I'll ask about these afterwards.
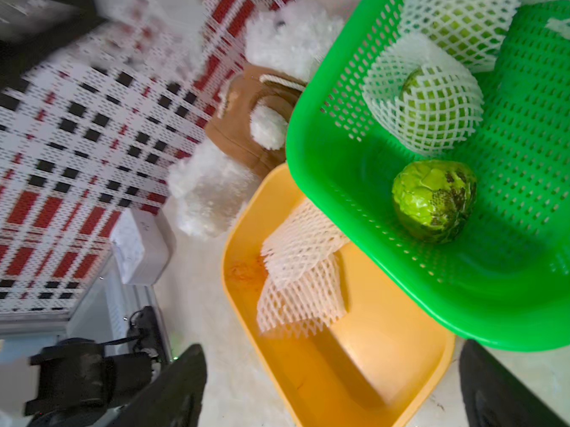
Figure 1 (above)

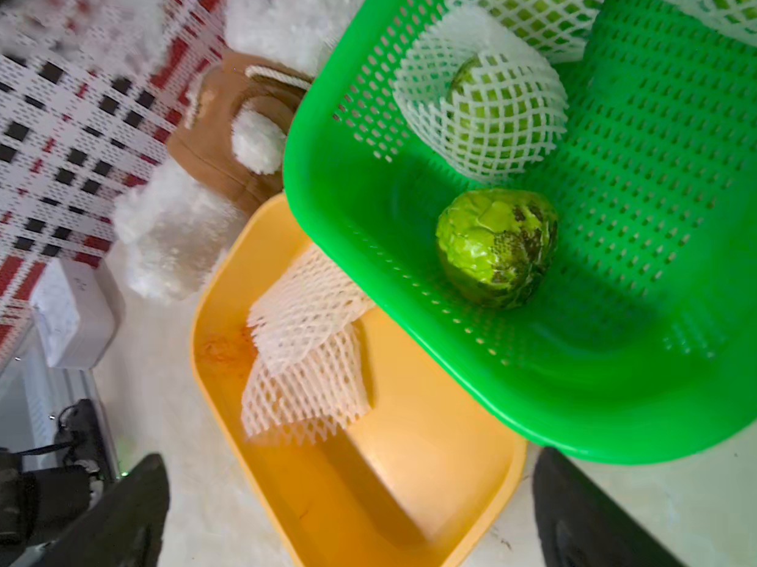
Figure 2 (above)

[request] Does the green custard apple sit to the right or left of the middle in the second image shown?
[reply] Right.
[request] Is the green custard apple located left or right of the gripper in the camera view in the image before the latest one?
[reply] Right.
